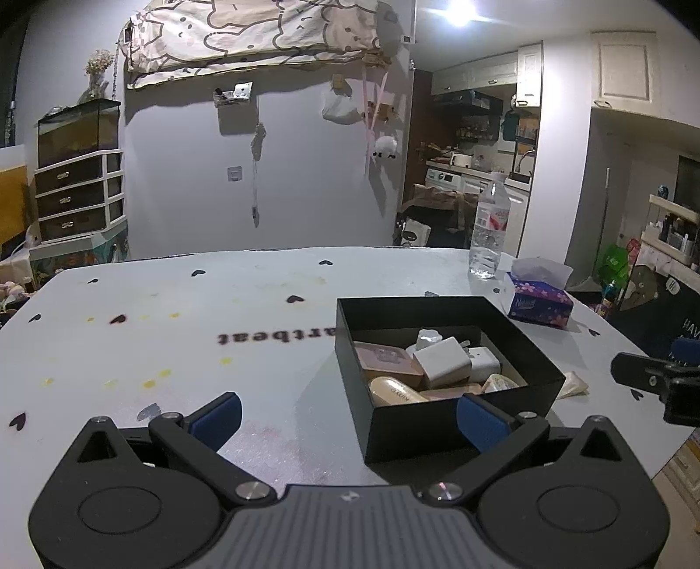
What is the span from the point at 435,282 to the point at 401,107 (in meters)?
0.904

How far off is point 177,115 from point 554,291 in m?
1.281

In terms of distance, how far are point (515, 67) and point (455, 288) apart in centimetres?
230.3

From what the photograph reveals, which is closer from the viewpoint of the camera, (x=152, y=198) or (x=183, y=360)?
(x=183, y=360)

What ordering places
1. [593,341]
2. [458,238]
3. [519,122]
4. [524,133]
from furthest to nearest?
[519,122] > [524,133] > [458,238] > [593,341]

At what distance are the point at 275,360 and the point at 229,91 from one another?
106.7cm

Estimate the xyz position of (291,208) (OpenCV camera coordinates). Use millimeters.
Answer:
(-225, -428, 1207)

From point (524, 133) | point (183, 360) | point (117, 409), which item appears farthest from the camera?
point (524, 133)

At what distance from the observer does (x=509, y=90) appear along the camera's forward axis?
1.910m

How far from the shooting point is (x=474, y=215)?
1.272 meters

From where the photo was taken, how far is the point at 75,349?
337mm

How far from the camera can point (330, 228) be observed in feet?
4.200

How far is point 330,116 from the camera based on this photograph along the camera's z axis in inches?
41.33

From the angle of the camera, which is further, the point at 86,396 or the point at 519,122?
the point at 519,122

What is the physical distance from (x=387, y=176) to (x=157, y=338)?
1.109 m

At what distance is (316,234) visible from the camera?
1276 mm

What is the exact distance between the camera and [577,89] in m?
1.125

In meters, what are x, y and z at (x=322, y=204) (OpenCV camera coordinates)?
(-0.105, -0.451, 1.225)

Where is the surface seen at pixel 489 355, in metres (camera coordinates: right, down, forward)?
(0.163, 0.041, 0.353)

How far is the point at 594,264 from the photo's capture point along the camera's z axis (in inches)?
58.93

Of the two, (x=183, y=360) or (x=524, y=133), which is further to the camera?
(x=524, y=133)

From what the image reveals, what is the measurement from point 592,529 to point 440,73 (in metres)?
3.686

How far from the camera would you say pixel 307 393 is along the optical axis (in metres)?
0.326
